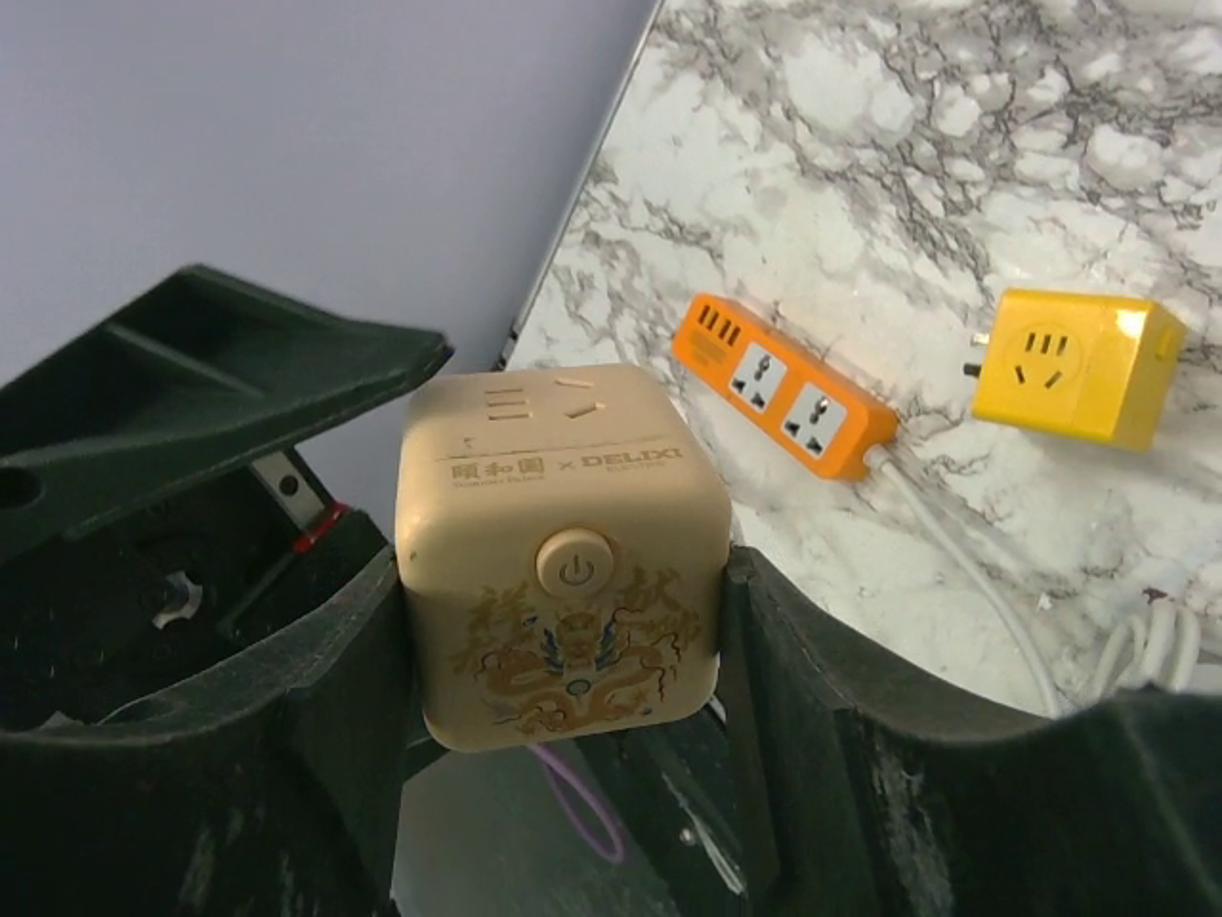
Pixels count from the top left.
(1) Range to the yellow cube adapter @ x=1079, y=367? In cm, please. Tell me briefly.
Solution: The yellow cube adapter @ x=1079, y=367 sits about 30.5 cm away.
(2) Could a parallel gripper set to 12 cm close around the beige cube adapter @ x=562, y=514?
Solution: Yes.
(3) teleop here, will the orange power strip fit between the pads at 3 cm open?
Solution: No.
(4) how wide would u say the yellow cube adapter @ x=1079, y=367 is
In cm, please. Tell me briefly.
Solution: The yellow cube adapter @ x=1079, y=367: about 7.8 cm.
